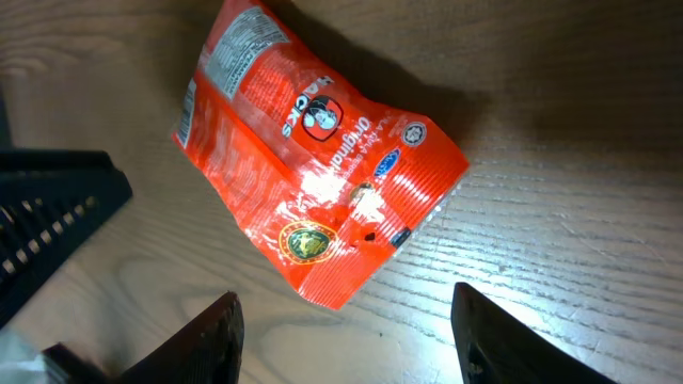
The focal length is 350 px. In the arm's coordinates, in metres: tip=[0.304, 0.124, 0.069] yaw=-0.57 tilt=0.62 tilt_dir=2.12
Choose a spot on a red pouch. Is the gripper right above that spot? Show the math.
Red pouch: at (331, 166)
Spot straight below the gripper: (433, 239)
Offset right in the image ≈ -0.030 m
Offset up in the image ≈ 0.035 m
Image right, in the arm's axes = (cos(yaw), sin(yaw)) = (cos(-0.57), sin(-0.57)) = (0.842, -0.540)
Image up, in the arm's axes = (-sin(yaw), cos(yaw)) = (0.540, 0.842)
Move = offset right × image right + offset up × image up = -0.030 × (0.842, -0.540) + 0.035 × (0.540, 0.842) = (-0.006, 0.046) m
New position = tip + move = (0.304, 0.124) + (-0.006, 0.046) = (0.298, 0.170) m
Distance to move = √((-0.006)² + 0.046²) = 0.046 m
Lined up (within 0.02 m)? 0.046 ≥ 0.02, so no
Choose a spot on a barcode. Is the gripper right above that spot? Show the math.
Barcode: at (188, 105)
Spot straight below the gripper: (433, 239)
Offset right in the image ≈ -0.129 m
Offset up in the image ≈ 0.064 m
Image right, in the arm's axes = (cos(yaw), sin(yaw)) = (cos(-0.57), sin(-0.57)) = (0.842, -0.540)
Image up, in the arm's axes = (-sin(yaw), cos(yaw)) = (0.540, 0.842)
Move = offset right × image right + offset up × image up = -0.129 × (0.842, -0.540) + 0.064 × (0.540, 0.842) = (-0.074, 0.124) m
New position = tip + move = (0.304, 0.124) + (-0.074, 0.124) = (0.230, 0.248) m
Distance to move = √((-0.074)² + 0.124²) = 0.144 m
Lined up (within 0.02 m)? 0.144 ≥ 0.02, so no
